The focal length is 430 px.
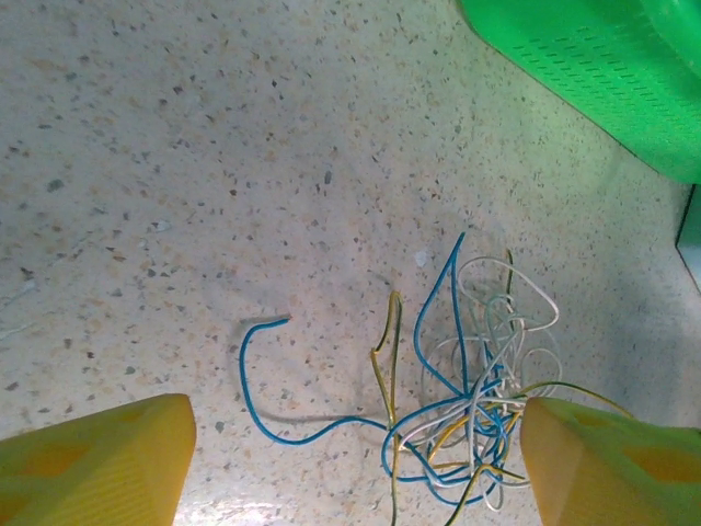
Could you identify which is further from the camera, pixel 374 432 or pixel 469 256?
pixel 469 256

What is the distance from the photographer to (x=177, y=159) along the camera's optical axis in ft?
0.47

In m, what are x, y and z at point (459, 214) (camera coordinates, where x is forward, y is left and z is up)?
(0.224, -0.057, 0.025)

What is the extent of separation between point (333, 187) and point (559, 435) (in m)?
0.13

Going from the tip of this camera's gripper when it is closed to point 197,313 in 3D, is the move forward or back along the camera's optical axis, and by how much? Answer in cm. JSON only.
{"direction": "forward", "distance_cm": 5.7}

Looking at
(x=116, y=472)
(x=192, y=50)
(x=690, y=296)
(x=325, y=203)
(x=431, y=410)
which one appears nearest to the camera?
(x=116, y=472)

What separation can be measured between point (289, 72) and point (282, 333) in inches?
4.02

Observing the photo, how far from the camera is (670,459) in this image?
6.8 cm

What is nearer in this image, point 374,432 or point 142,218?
point 142,218

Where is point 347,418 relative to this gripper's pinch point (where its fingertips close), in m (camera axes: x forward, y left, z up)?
(0.094, 0.002, -0.034)

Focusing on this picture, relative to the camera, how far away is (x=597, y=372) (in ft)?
1.04

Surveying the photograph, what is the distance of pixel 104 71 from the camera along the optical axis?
13.1cm

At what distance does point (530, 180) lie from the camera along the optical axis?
0.849 ft

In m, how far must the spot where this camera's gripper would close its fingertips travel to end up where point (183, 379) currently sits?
0.08

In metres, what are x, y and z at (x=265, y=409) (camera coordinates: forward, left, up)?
(0.165, 0.033, -0.057)

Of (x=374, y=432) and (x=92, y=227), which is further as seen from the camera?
(x=374, y=432)

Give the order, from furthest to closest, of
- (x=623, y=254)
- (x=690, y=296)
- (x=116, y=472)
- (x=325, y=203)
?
(x=690, y=296) > (x=623, y=254) > (x=325, y=203) > (x=116, y=472)

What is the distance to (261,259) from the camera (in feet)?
0.53

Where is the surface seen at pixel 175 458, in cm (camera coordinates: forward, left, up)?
(8.6, 3.5, -4.0)

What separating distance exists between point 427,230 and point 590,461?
0.15m

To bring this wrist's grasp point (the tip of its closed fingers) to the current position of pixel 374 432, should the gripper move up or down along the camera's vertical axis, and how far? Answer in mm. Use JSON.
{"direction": "down", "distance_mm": 44}

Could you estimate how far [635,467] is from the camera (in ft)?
0.21

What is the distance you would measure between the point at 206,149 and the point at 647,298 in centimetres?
37.8

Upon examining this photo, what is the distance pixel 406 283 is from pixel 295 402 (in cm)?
7.5

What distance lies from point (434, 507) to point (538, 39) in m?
0.24

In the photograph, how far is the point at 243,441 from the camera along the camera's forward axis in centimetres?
16.1

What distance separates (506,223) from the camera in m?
0.25
